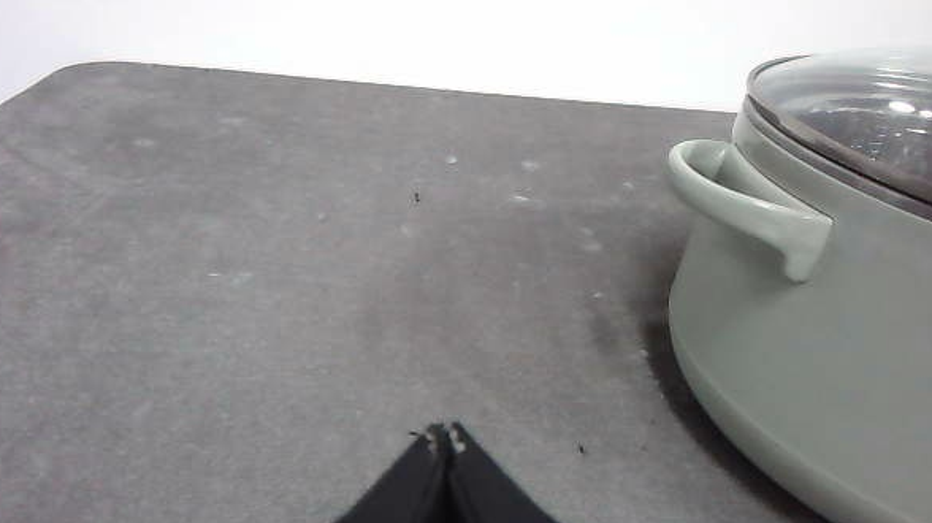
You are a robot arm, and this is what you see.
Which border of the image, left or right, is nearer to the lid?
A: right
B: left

A: right

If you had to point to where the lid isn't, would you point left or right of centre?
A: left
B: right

A: left

